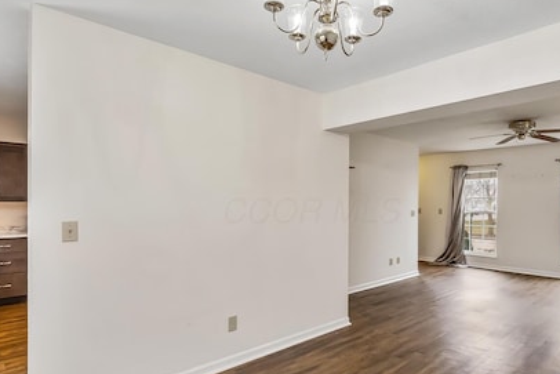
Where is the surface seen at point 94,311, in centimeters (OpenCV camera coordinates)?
(-118, 81, 249)

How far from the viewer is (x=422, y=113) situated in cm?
313

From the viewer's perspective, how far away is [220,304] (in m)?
3.06

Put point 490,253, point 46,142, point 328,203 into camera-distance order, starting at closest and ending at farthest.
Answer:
point 46,142 < point 328,203 < point 490,253

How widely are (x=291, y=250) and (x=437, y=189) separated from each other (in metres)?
5.85

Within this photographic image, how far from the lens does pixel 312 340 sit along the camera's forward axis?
3605 mm

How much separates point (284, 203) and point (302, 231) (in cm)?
36

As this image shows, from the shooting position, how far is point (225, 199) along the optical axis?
3.12m

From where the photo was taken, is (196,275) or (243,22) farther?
(196,275)

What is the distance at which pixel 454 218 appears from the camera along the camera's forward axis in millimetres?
7729

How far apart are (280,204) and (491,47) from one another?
6.81ft

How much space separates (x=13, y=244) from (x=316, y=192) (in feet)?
12.9

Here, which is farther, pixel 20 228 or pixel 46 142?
pixel 20 228

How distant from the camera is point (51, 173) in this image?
7.82 ft

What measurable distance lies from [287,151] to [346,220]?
3.64ft

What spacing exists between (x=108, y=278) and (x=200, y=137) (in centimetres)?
120

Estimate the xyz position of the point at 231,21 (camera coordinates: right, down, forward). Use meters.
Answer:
(-0.29, -1.02, 2.44)

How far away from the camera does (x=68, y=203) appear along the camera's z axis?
243 cm

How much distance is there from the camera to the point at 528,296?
16.8 feet

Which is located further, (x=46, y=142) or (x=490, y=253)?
(x=490, y=253)

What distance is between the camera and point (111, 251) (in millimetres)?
2569

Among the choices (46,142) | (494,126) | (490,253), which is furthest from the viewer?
(490,253)

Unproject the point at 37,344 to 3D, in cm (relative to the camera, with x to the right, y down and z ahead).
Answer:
(-142, 94, 231)
